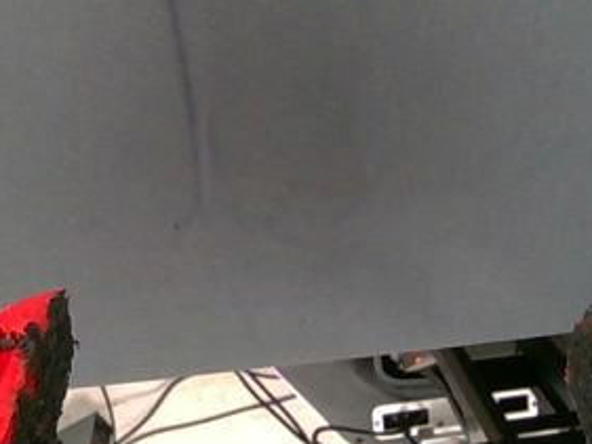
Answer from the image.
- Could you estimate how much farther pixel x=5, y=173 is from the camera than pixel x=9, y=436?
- about 7.3 inches
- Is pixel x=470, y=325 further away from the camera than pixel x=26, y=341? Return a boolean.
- true
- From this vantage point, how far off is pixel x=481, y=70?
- about 10.2 inches
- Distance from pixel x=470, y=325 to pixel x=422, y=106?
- about 3.6 inches
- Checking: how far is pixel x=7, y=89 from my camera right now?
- about 9.6 inches
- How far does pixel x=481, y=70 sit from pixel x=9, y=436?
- about 8.4 inches
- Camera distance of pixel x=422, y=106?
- about 10.4 inches
